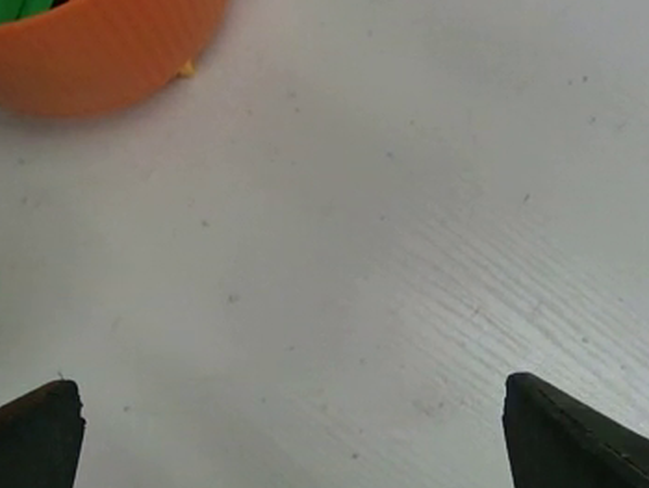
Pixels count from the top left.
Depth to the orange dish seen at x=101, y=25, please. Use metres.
0.249 m
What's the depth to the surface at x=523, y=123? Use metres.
0.318 m
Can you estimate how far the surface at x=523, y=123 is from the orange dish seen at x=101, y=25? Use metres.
0.175 m
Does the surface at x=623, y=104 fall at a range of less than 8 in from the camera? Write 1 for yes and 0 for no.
0
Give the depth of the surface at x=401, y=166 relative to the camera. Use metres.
0.317 m
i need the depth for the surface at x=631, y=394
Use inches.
11.4 in
